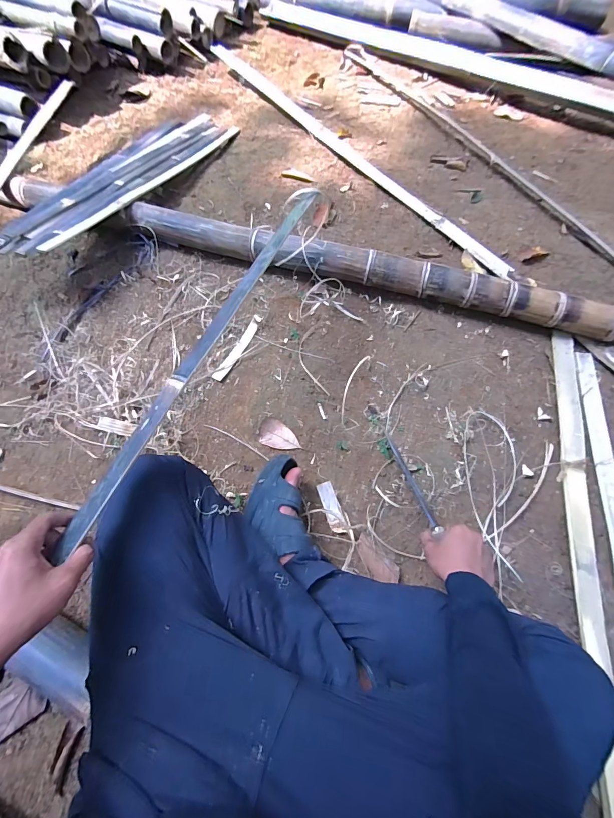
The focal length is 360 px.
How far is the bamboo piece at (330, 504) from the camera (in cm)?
67.7
